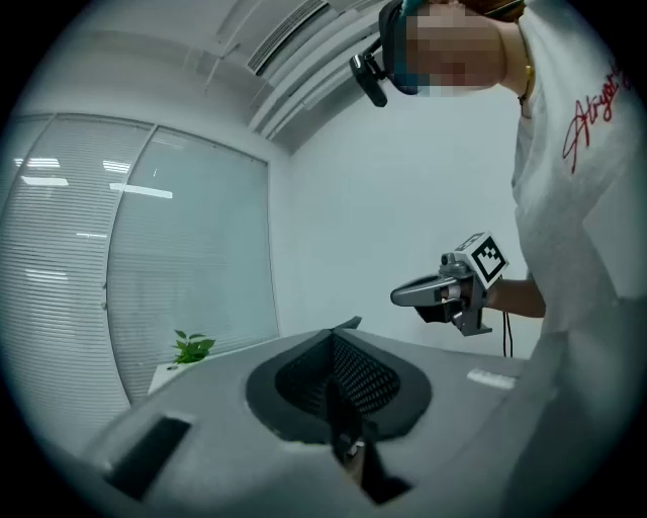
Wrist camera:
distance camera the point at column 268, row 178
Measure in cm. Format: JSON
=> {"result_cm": 138.9}
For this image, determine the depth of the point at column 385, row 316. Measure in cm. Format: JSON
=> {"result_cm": 82.2}
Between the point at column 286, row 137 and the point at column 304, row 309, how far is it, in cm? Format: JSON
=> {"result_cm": 218.5}
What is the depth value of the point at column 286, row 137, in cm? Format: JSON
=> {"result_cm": 174.9}
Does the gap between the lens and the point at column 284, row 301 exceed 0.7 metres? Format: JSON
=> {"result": true}
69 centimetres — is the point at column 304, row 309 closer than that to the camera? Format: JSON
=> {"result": false}
